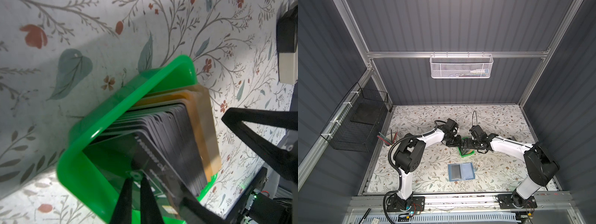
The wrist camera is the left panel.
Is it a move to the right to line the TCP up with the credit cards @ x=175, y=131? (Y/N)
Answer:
Y
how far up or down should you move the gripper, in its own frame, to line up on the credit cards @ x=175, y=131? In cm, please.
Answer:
Up: 3.5 cm
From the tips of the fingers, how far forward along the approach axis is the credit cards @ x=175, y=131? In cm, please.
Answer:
0.9 cm
